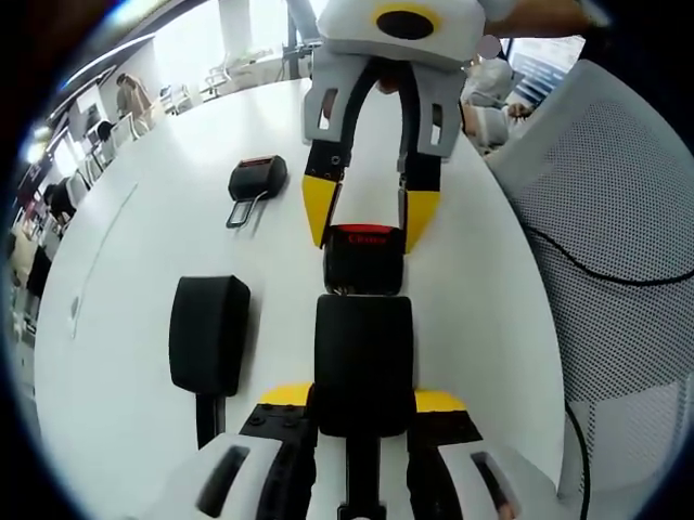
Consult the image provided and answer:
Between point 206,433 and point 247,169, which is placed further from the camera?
point 247,169

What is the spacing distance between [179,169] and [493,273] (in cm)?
40.1

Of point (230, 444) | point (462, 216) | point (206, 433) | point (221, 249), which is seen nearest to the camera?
point (230, 444)

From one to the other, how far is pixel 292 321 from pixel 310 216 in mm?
68

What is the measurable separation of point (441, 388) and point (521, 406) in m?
0.071

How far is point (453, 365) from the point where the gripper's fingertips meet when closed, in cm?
6.0

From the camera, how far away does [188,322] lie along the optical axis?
0.108 metres

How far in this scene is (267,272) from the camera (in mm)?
156

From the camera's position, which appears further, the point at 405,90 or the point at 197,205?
the point at 197,205

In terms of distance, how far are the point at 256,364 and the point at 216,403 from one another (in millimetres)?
41

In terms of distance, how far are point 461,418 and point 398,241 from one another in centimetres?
10.6

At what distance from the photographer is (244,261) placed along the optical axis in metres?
0.160

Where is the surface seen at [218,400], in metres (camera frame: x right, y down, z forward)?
(-0.089, 0.079, 0.111)

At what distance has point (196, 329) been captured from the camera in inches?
4.21

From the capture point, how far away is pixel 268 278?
0.505ft

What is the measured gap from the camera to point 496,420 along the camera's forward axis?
11.1cm

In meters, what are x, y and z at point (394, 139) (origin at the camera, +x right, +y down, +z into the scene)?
(0.046, -0.171, 0.246)

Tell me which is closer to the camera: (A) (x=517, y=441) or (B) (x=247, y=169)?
(A) (x=517, y=441)

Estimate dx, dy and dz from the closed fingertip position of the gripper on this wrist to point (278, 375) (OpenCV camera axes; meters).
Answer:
(-0.052, 0.002, 0.009)

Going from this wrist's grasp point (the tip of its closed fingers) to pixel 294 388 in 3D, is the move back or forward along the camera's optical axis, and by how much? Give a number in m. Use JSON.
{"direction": "back", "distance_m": 0.021}

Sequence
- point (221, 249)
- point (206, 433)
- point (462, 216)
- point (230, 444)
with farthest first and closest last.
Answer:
point (462, 216) > point (221, 249) > point (206, 433) > point (230, 444)

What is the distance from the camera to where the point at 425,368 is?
0.130 m

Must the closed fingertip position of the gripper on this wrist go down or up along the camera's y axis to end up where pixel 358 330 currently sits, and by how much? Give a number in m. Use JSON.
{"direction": "up", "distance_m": 0.033}

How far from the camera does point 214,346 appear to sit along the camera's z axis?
107mm

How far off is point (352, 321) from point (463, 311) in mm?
86

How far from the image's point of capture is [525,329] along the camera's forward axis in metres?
0.141

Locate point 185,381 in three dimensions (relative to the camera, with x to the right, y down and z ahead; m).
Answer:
(-0.105, 0.064, 0.100)
